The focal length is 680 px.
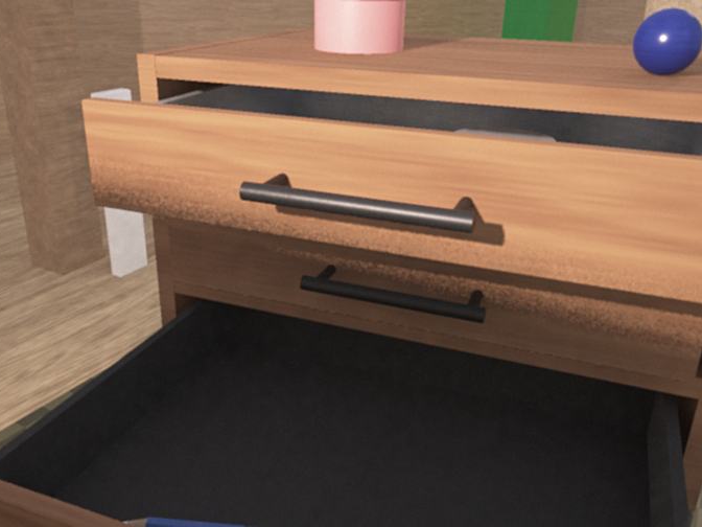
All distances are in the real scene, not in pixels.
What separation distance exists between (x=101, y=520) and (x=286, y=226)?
19.1 cm

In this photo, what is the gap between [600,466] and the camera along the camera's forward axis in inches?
19.96

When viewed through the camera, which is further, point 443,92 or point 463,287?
point 463,287

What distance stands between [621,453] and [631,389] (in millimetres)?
50

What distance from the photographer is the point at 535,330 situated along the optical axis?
47.4 centimetres

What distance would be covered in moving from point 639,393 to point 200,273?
1.181 ft

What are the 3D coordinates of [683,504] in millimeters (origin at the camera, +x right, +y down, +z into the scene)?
(188, 136, 392)

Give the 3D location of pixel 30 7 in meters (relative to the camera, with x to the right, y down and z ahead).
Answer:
(-0.944, -0.753, 1.998)

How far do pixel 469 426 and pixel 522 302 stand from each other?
13.1 centimetres

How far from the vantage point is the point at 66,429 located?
1.508 ft

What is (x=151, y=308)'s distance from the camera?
82.77 inches

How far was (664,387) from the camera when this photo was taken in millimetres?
469

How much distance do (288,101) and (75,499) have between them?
16.78 inches

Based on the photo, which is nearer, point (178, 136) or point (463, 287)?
point (178, 136)

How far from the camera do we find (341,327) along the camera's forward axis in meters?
0.611

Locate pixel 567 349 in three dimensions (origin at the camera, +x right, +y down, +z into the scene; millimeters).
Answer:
(148, 59, 471)

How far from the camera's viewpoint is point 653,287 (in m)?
0.355

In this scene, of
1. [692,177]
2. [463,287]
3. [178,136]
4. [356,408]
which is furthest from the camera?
[356,408]

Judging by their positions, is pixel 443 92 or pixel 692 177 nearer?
pixel 692 177

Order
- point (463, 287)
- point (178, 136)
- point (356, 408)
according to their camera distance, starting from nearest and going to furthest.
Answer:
point (178, 136) → point (463, 287) → point (356, 408)

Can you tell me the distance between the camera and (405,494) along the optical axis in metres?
0.474

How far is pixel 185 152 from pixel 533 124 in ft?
1.158

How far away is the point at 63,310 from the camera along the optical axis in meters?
2.079
